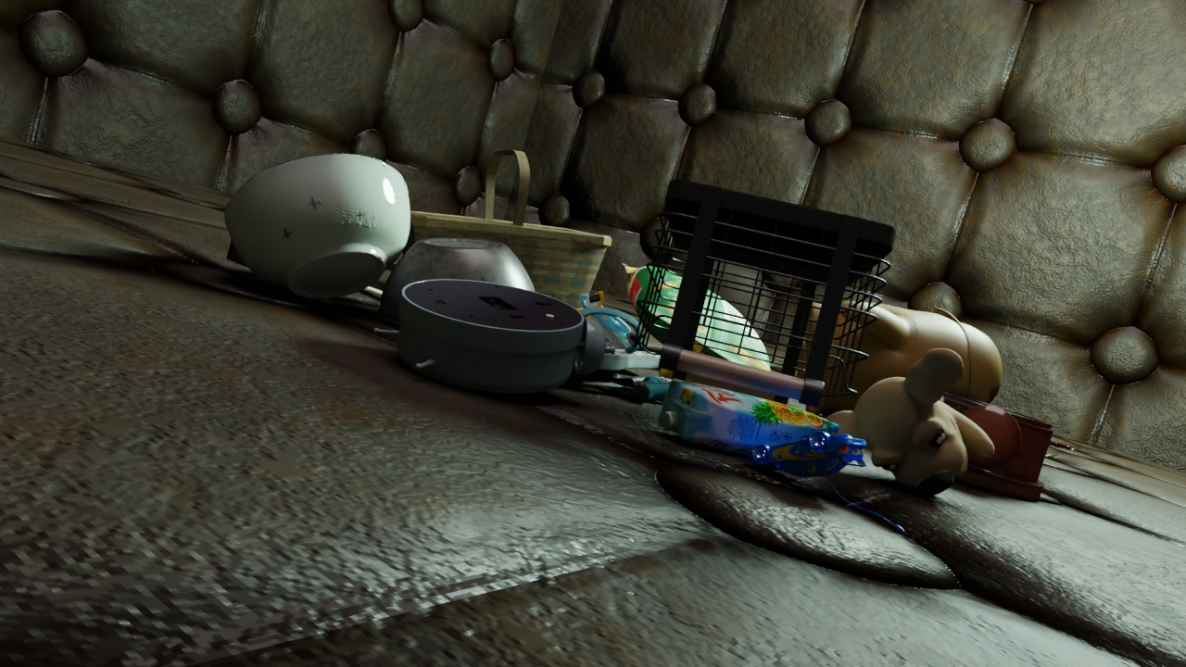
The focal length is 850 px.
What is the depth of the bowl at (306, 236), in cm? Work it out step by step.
Opposite edges: (225, 225), (410, 225)
Physical span ≈ 15.7 cm
Apparent span = 410 - 225 = 185 px
Depth = focal length × physical span / apparent span = 850 × 15.7 / 185 = 72.1 cm
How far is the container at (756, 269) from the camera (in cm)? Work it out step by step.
Opposite edges: (640, 242), (878, 301)
Physical span ≈ 19.4 cm
Apparent span = √((878 - 640)² + (301 - 242)²) = 245 px
Depth = focal length × physical span / apparent span = 850 × 19.4 / 245 = 67.3 cm
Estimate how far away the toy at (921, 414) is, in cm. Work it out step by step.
Opposite edges: (844, 433), (957, 353)
Physical span ≈ 10.5 cm
Apparent span = √((957 - 844)² + (433 - 353)²) = 138 px
Depth = focal length × physical span / apparent span = 850 × 10.5 / 138 = 64.7 cm
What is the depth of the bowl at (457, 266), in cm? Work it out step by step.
Opposite edges: (379, 310), (529, 274)
Physical span ≈ 13.7 cm
Apparent span = √((529 - 379)² + (310 - 274)²) = 154 px
Depth = focal length × physical span / apparent span = 850 × 13.7 / 154 = 75.6 cm
